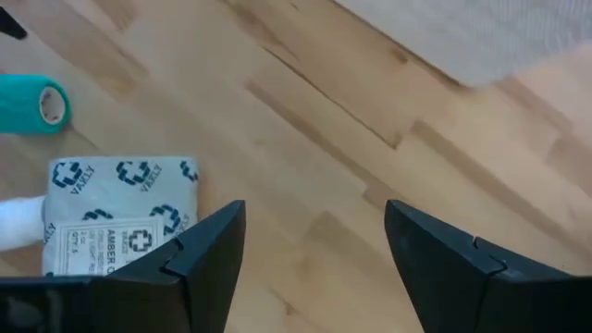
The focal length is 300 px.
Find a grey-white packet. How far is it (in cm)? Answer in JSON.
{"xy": [120, 227], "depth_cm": 23.3}
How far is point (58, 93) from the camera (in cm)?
27.4
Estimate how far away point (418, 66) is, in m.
0.313
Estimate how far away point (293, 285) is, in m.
0.279
